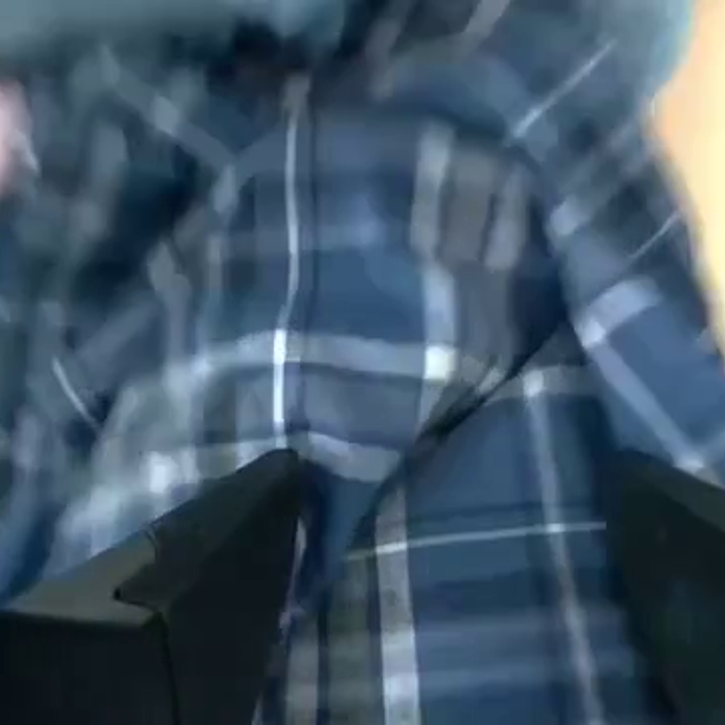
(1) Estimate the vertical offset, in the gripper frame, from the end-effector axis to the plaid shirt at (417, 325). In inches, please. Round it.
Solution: up 1
